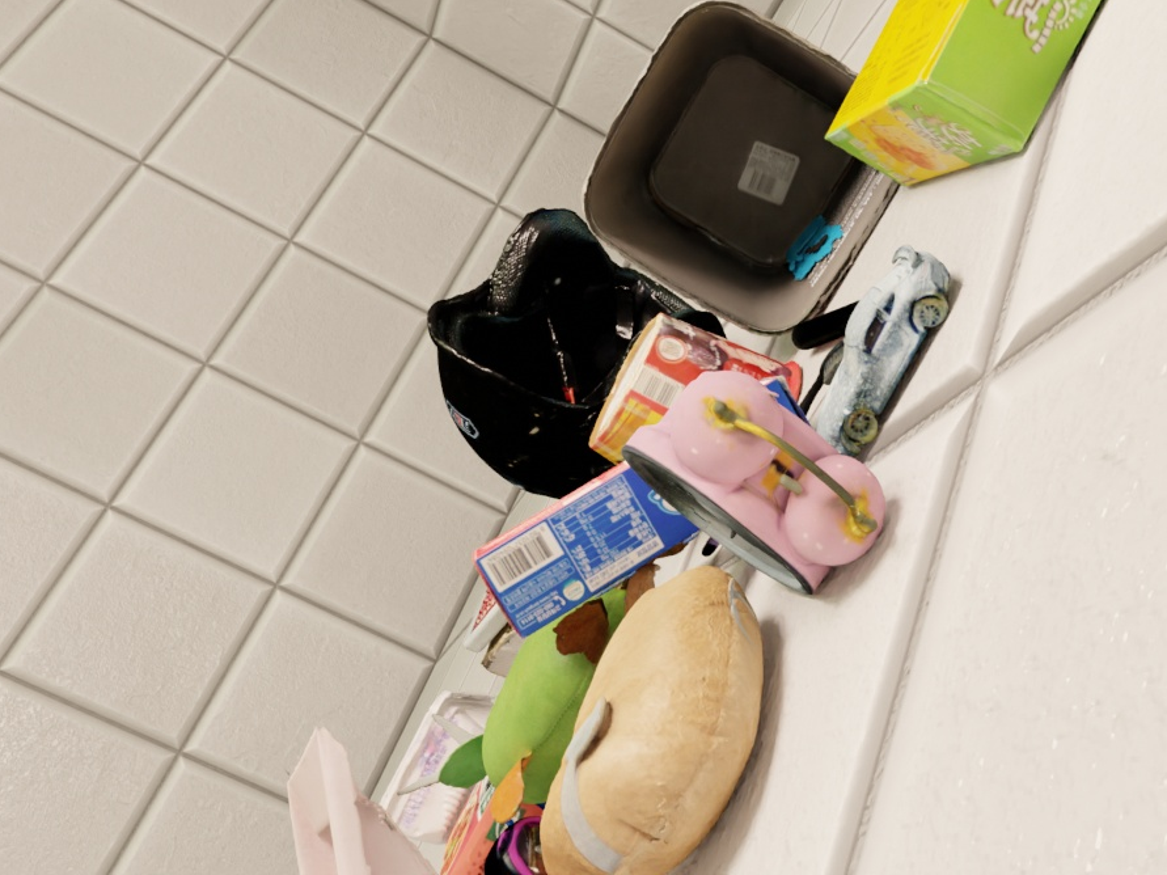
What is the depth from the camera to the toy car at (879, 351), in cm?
63.8
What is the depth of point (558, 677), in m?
0.76
